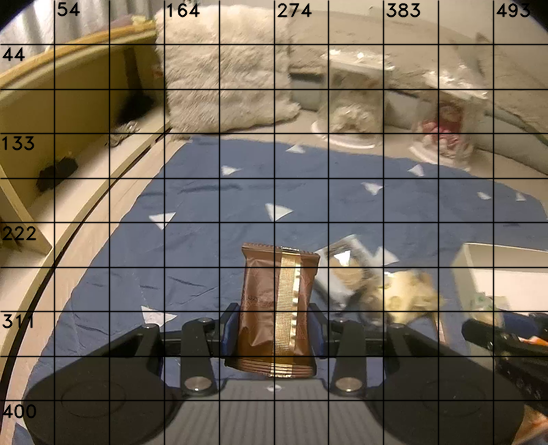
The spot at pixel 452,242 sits thirteen inches from the camera.
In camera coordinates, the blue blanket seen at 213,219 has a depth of fifteen inches.
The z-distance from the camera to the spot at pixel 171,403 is two inches.
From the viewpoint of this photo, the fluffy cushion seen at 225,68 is nineteen inches away.
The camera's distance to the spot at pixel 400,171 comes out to eighteen inches.
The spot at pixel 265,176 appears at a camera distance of seventeen inches.
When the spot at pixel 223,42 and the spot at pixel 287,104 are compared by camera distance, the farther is the spot at pixel 287,104.
